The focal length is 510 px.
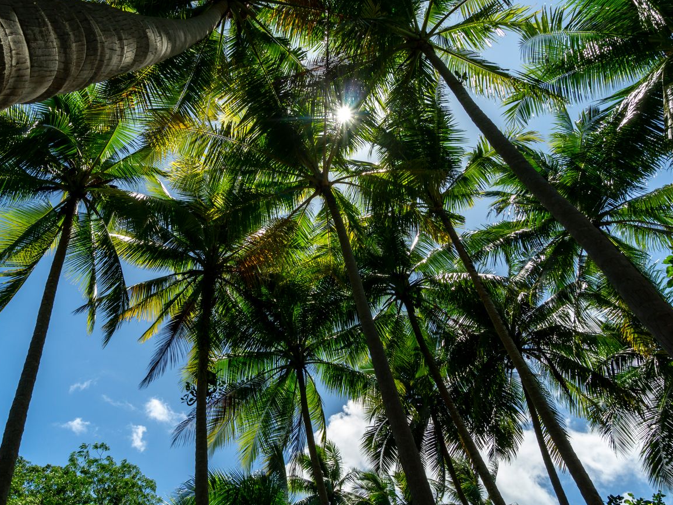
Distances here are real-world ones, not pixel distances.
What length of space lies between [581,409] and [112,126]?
52.0 ft

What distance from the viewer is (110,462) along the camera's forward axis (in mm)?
18230

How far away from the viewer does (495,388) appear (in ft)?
50.8

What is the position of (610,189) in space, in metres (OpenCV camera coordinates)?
(5.80, -1.34, 11.90)

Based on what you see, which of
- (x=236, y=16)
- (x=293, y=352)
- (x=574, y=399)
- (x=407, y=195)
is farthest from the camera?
(x=574, y=399)

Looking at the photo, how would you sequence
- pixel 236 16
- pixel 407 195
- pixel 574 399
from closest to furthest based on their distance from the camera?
pixel 236 16 < pixel 407 195 < pixel 574 399

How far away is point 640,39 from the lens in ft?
33.1

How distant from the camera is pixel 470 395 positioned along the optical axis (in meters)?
15.5

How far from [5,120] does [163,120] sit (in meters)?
3.33

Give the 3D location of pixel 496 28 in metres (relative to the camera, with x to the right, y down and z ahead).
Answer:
(2.99, -4.26, 10.38)

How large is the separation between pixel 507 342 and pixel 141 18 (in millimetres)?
9383

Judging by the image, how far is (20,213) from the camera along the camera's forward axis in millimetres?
9805

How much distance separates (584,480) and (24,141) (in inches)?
463

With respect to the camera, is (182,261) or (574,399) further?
(574,399)

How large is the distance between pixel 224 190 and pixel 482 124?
635 cm

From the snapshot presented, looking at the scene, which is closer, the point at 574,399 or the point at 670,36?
the point at 670,36

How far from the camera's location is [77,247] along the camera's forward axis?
10828mm

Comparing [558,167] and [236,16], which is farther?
[558,167]

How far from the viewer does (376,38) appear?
8.53m

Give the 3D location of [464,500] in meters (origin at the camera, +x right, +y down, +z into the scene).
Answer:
(3.74, 7.41, 15.68)

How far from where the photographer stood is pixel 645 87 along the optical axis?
31.7 ft

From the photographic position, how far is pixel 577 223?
5891 millimetres

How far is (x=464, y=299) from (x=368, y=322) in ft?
23.0
